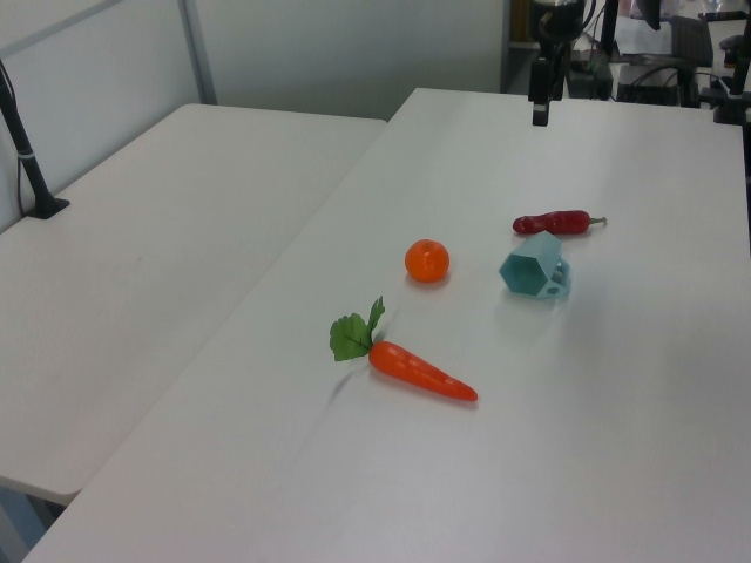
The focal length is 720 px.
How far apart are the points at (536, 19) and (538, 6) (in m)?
0.016
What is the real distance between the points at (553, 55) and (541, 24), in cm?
4.5
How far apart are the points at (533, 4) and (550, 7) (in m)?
0.024
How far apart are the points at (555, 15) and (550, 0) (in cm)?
2.0
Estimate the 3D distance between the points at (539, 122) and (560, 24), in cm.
13.5
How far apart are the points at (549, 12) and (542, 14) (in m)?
0.014
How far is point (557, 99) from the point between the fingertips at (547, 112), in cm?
4.4
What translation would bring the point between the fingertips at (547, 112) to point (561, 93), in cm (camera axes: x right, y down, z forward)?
2.6, -3.3, 2.0
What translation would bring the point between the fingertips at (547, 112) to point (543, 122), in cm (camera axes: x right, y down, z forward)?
-1.6, 2.6, -4.6
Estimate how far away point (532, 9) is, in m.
0.964
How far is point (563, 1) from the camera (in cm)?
93.7
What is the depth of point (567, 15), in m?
0.943
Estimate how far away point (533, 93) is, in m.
0.981
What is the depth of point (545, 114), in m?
1.015
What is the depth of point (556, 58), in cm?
98.5
